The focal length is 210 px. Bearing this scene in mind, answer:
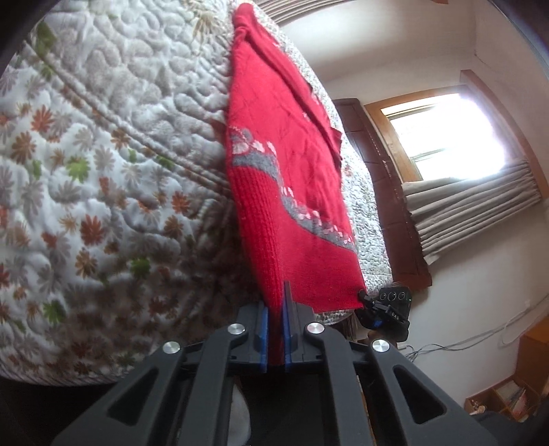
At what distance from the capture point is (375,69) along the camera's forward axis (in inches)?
65.92

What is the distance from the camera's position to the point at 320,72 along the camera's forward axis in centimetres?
180.8

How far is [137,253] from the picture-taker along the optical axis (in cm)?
9.6

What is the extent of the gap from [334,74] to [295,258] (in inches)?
99.98

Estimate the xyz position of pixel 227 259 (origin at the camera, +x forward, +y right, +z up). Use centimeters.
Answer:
(15.1, -3.5, -1.9)

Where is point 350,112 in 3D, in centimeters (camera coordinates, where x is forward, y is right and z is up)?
(165.3, 72.0, 114.8)

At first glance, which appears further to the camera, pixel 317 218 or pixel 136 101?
pixel 317 218

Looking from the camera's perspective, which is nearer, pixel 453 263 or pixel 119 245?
pixel 119 245

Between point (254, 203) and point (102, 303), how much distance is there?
102 mm

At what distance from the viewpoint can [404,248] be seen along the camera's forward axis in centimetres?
123.0

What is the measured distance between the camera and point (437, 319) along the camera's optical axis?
42.53 inches

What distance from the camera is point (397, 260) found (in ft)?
4.04

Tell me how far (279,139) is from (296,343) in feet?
0.73

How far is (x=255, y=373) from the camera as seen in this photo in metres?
0.07

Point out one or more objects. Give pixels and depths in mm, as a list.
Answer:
- quilt [103,154]: 76 mm

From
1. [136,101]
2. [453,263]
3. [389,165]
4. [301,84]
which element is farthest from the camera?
[389,165]

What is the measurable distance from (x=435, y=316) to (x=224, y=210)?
1.64 m

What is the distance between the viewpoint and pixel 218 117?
0.15m
